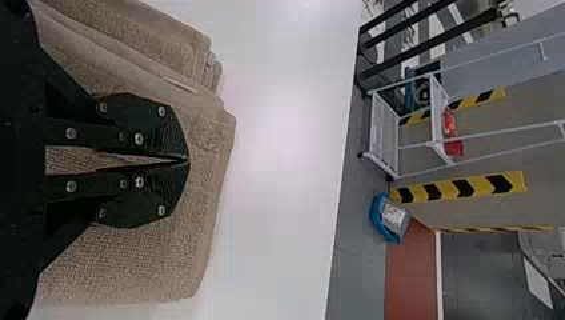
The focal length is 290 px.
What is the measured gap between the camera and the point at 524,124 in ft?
5.597

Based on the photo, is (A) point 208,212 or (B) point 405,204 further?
(B) point 405,204

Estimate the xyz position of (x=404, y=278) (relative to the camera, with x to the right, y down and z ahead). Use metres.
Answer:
(0.841, 0.852, 2.057)

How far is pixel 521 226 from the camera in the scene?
6.724 ft

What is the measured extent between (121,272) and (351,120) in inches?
75.35

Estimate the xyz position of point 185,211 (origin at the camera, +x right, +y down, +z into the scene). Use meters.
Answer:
(-0.080, 0.042, 0.228)

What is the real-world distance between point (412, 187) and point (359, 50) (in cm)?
108.7

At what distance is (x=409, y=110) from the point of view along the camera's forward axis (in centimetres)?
237.7

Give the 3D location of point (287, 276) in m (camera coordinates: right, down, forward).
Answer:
(0.000, 0.121, 0.296)

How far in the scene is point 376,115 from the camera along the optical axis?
82.65 inches

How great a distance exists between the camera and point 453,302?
2.536m

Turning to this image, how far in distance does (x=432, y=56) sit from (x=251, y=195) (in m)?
3.647

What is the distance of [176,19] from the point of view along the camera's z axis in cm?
27.3

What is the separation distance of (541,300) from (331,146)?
6691 millimetres

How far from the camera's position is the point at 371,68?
2.144m

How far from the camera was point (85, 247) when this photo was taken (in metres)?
0.180

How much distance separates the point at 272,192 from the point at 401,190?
1973 mm

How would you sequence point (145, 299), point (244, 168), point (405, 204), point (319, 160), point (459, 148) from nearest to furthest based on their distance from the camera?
point (145, 299), point (244, 168), point (319, 160), point (459, 148), point (405, 204)

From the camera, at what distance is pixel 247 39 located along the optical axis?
33.2 centimetres

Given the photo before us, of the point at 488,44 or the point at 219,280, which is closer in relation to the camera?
the point at 219,280

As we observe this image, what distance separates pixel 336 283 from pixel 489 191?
1062 mm

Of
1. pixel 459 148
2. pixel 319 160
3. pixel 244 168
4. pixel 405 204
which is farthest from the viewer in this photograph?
pixel 405 204
